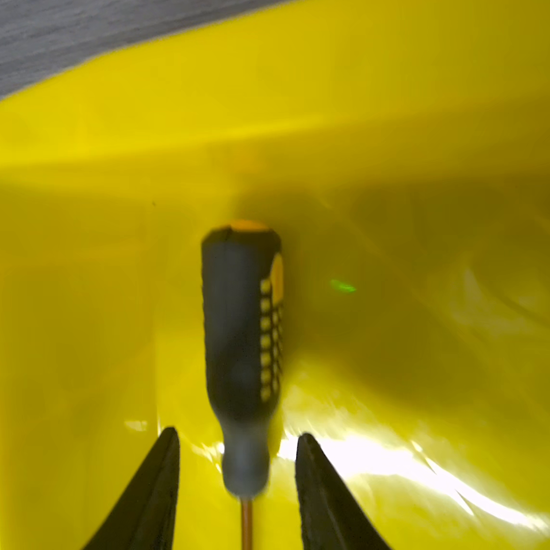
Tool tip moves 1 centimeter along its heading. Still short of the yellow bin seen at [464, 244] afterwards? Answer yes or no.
yes
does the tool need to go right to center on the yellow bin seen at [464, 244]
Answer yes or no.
yes
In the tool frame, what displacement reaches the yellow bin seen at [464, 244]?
68 mm right, 48 mm up, 27 mm forward
